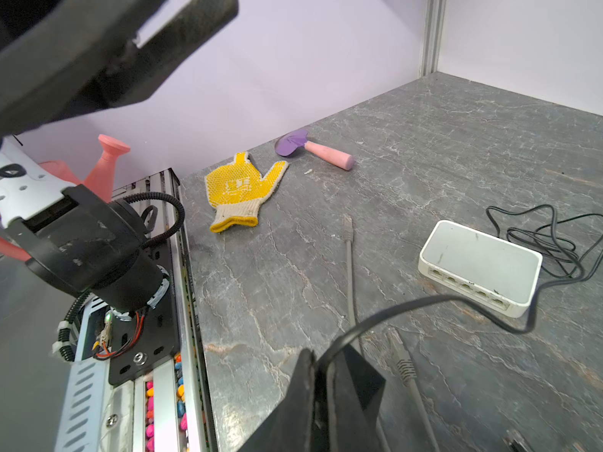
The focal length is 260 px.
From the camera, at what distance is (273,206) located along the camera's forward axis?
16.91 inches

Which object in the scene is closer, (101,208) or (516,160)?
(101,208)

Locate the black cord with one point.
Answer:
(436,298)

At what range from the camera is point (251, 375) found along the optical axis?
264 mm

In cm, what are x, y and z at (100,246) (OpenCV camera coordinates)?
(-18.5, 1.7, 25.3)

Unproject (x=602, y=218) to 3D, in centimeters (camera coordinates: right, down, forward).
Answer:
(36.0, -0.8, 28.3)

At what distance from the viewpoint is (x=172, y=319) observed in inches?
12.54

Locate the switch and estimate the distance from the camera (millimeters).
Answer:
(479, 258), 263 millimeters

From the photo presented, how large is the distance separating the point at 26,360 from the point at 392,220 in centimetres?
48.0

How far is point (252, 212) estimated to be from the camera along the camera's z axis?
0.413m

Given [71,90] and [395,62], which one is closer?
[71,90]

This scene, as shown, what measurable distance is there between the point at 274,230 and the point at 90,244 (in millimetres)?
210

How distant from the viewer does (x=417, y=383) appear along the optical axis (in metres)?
0.225

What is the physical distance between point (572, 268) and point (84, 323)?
58.0 cm

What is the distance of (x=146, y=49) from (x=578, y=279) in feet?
1.277

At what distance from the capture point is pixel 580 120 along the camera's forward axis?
406 millimetres

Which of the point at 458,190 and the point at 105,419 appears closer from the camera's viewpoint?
the point at 105,419

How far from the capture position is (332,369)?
0.081m

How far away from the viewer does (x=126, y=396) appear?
27.8 centimetres
